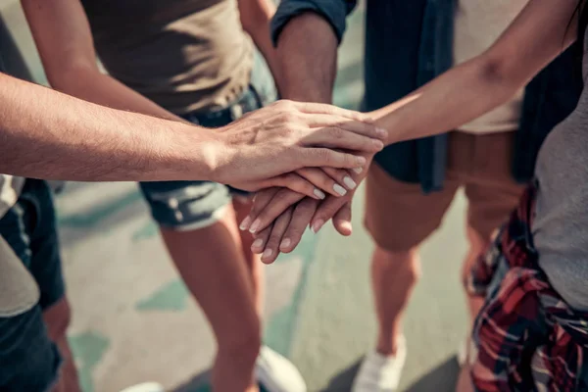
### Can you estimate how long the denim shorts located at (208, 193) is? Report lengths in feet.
1.2

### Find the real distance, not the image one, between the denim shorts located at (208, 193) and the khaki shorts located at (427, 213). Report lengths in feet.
1.6

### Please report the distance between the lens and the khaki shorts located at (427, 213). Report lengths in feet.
5.8

